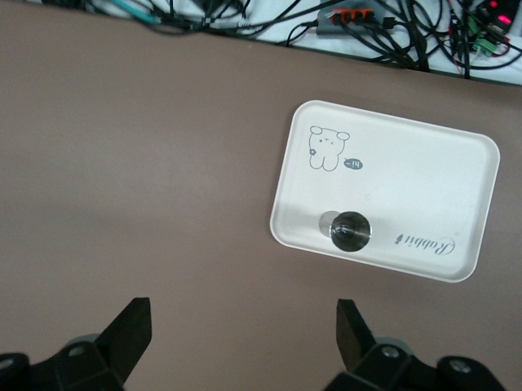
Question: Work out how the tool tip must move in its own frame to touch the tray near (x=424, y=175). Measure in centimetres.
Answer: 25.2 cm right, 7.0 cm up and 31.6 cm forward.

